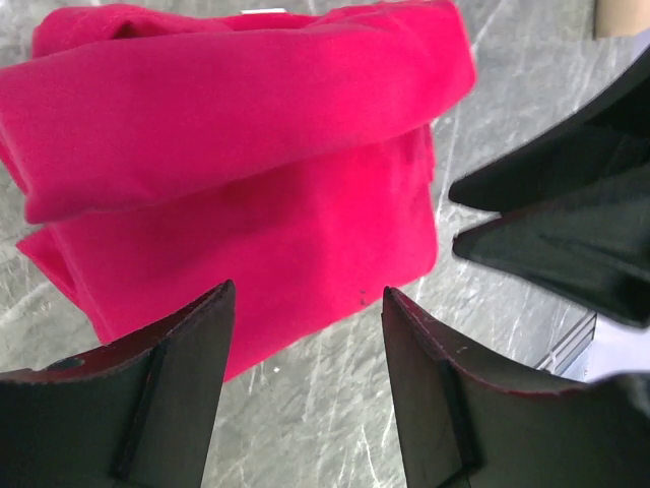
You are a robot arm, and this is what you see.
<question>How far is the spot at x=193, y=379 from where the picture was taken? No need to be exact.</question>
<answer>105 millimetres</answer>
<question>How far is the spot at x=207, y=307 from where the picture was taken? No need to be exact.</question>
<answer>118 millimetres</answer>
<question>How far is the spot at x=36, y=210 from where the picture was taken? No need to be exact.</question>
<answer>113 millimetres</answer>
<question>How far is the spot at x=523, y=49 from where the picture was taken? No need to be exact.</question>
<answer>358 millimetres</answer>
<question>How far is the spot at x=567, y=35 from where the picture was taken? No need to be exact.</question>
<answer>402 millimetres</answer>
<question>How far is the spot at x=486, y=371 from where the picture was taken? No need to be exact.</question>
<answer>73 millimetres</answer>
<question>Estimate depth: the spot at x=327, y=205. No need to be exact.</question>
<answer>213 millimetres</answer>
